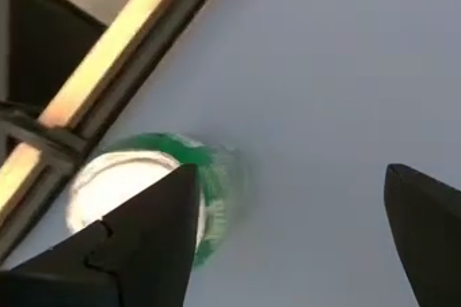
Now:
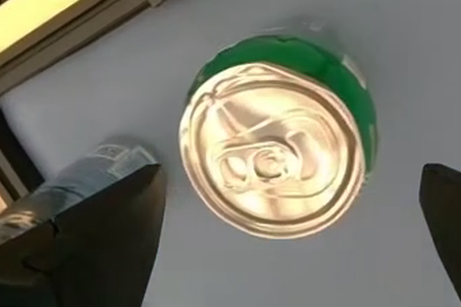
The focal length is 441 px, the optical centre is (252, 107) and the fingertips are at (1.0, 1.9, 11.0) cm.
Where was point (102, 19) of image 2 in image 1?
[36, 201]
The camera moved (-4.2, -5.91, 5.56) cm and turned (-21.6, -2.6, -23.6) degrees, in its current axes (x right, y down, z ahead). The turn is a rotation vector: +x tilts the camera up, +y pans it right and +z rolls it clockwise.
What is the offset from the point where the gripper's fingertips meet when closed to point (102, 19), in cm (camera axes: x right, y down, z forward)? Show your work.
In image 1: (36, 201)
Lens distortion: small
Corrected for the turn = (36, 201) rotated by (21.6, 2.6, 23.6) degrees = (69, -54)
Disparity in y = -54 − 19 = -73 px
Pixels from centre = -54 − 107 = -161 px
Depth = (focal length × move down − pixels from centre × move ahead) / disparity = (441 × (-5.91) − (-161) × 5.56) / (-73) = (-2606.31 − (-895.16)) / (-73) = -1711.15 / (-73) = 23.4 cm
Right of the camera = (x − centre x) × depth / focal length = (102 − 252) × 23.4 / 441 = -8.0 cm
Down from the camera = (y − centre y) × depth / focal length = (19 − 107) × 23.4 / 441 = -4.7 cm
Offset = (right, down, depth) − fingertips = (-8.0, -4.7, 23.4) − (1.0, 1.9, 11.0) = (-9.0, -6.6, 12.4) cm
Would closing now pinch that exact spot? no
